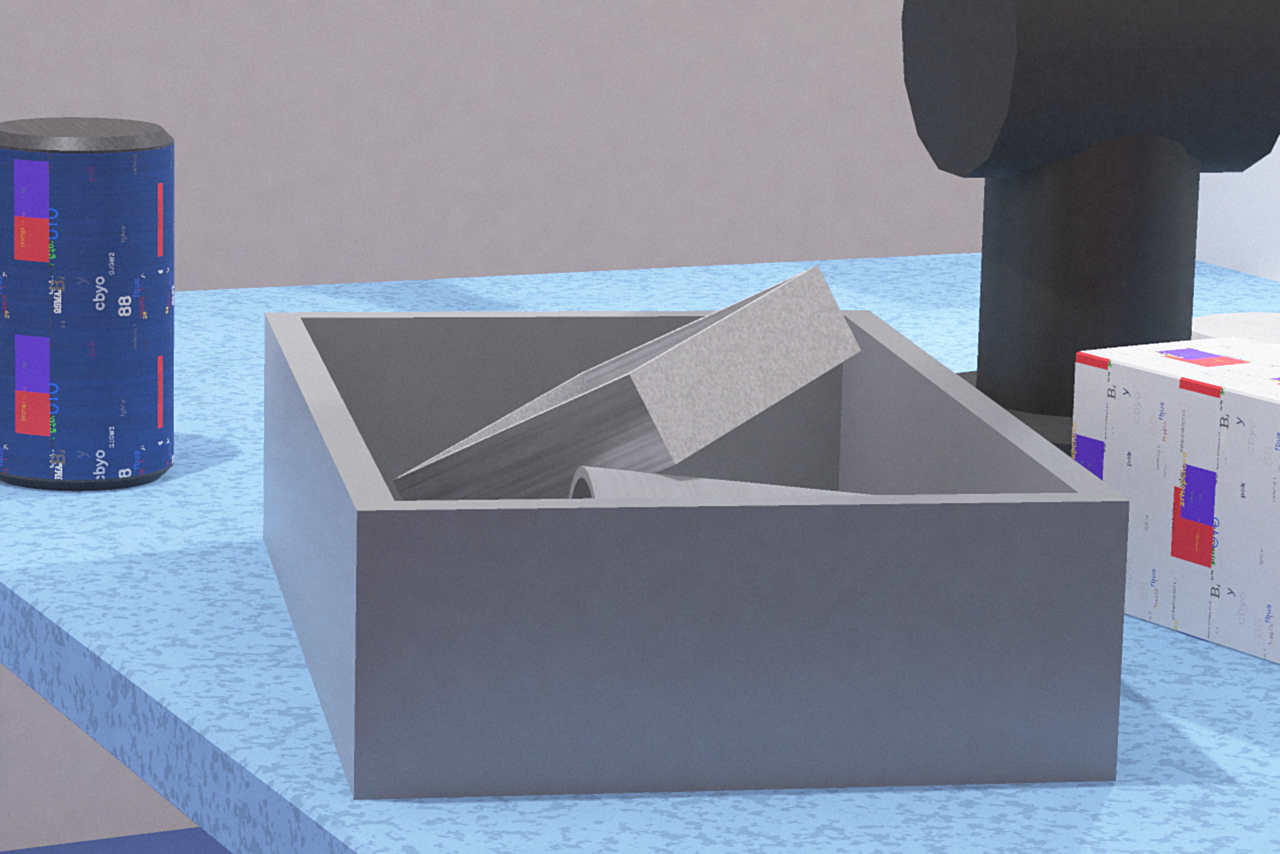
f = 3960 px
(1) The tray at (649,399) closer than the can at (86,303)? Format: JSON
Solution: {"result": true}
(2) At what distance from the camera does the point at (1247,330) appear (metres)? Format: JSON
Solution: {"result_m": 1.53}
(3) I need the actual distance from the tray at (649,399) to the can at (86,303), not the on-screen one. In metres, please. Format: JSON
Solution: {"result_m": 0.34}
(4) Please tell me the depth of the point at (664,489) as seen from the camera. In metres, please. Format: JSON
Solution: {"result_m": 1.06}
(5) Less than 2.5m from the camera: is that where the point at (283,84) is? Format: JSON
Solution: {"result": false}
